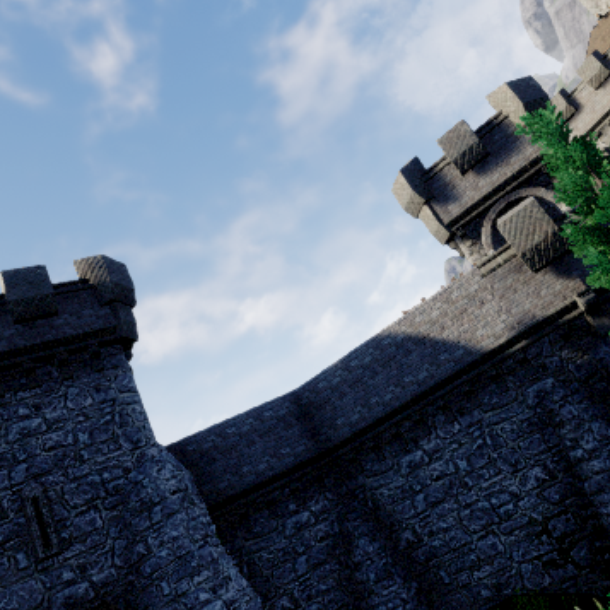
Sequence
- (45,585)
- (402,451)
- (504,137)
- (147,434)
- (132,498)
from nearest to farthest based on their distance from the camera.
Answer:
1. (45,585)
2. (132,498)
3. (147,434)
4. (402,451)
5. (504,137)

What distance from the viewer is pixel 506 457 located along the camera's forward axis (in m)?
17.5

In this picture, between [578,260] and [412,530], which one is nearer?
[578,260]

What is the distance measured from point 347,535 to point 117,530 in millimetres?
7950

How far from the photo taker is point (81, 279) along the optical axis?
1922 cm

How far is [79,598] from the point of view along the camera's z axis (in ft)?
48.5

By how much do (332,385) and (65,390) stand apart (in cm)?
916

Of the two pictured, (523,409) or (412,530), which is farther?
(412,530)

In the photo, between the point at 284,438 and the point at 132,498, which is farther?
the point at 284,438

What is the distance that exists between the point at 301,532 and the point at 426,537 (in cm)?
430

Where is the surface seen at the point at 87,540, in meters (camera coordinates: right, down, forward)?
(-6.13, 6.66, 15.56)

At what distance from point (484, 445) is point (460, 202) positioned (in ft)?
32.9

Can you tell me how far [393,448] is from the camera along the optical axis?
767 inches

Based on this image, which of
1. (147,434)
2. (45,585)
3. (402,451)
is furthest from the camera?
(402,451)

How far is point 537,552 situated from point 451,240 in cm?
1225

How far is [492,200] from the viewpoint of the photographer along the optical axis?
866 inches

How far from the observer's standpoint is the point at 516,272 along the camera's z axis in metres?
17.3

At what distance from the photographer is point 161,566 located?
15.5 meters

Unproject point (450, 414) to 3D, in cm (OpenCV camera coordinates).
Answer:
(485, 363, 1837)

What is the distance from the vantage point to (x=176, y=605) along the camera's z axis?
14952 mm

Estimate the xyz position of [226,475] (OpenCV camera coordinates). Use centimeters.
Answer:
(-278, 605, 1953)

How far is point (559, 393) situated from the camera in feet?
54.1

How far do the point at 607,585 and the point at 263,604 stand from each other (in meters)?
10.4
